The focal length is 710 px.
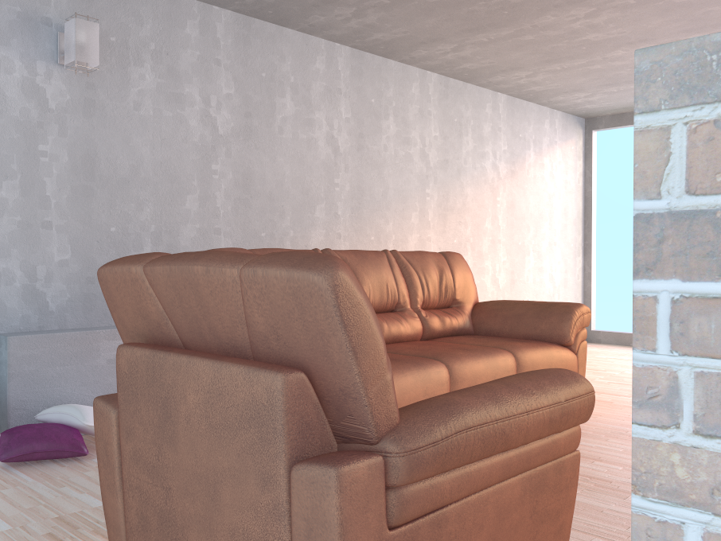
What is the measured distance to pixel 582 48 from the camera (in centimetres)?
523

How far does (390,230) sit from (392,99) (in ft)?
3.38

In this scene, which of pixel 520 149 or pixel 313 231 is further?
pixel 520 149

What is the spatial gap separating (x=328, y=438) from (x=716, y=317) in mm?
956

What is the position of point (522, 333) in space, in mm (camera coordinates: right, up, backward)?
(955, -373, -4188)

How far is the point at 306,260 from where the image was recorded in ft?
4.11

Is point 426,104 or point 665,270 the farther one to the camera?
point 426,104

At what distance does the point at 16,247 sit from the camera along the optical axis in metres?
3.50

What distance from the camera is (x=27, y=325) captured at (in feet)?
11.6

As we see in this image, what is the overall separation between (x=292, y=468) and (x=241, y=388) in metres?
0.19

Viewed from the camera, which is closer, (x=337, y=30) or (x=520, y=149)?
(x=337, y=30)

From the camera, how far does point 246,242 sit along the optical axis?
4527 mm

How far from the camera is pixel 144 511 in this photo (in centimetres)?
163

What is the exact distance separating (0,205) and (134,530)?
2359 millimetres

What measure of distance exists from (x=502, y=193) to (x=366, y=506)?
5716 millimetres

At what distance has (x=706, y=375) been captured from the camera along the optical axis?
486mm

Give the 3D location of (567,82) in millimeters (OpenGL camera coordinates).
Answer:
(1814, 1654, -6233)

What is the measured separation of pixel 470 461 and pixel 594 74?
5276 millimetres

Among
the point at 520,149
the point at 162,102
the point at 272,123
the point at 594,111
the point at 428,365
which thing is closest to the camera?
the point at 428,365

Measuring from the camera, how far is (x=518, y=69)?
5813 millimetres

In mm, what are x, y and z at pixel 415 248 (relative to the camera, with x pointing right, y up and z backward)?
(443, 178, -5750)

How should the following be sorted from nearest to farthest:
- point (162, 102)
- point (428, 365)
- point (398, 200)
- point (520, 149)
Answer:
point (428, 365), point (162, 102), point (398, 200), point (520, 149)

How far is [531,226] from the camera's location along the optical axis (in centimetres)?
706
